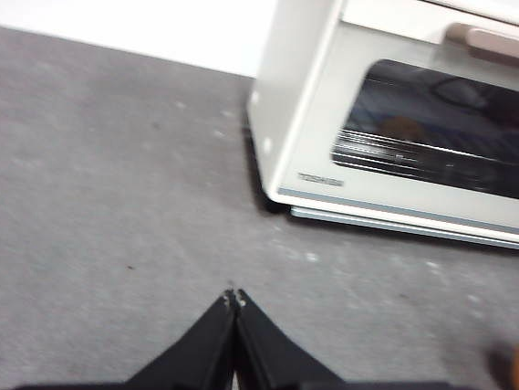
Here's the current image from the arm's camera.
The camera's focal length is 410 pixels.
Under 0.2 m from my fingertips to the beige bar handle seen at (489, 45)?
No
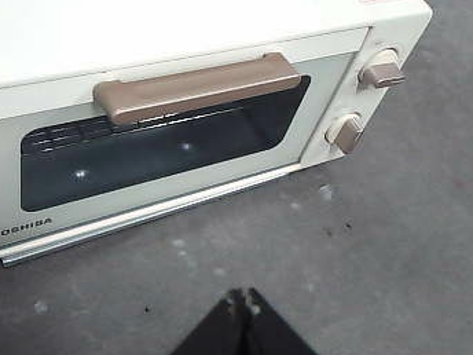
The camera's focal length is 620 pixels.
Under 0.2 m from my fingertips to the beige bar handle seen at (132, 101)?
No
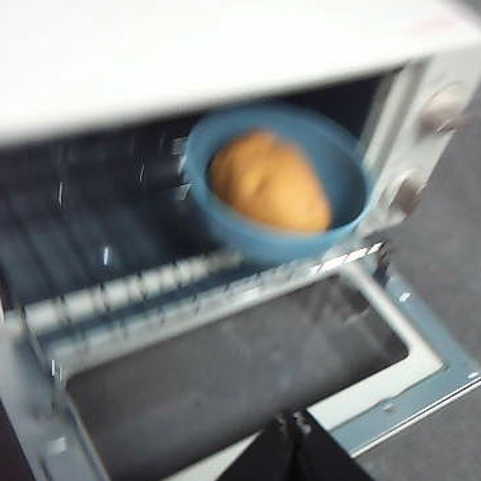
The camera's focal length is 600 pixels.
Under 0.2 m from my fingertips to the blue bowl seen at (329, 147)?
No
